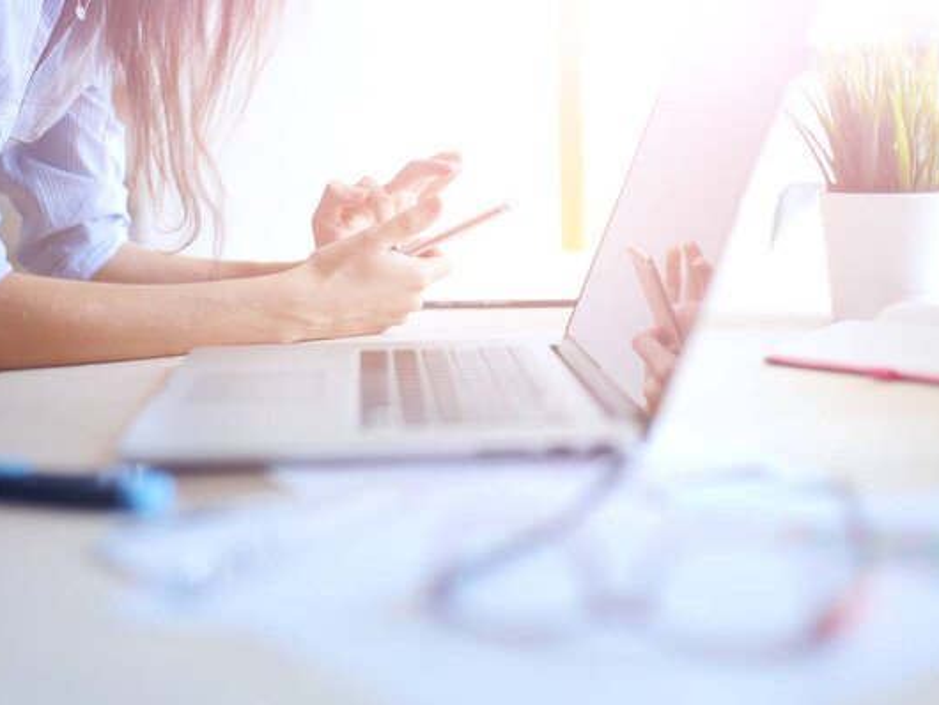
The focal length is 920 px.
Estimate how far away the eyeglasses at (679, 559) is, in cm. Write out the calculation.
Edges: (441, 570), (857, 603)
True size ≈ 14.4 cm
Apparent size = √((857 - 441)² + (603 - 570)²) = 417 px
Distance from the camera = focal length × true size / apparent size = 920 × 14.4 / 417 = 31.8 cm
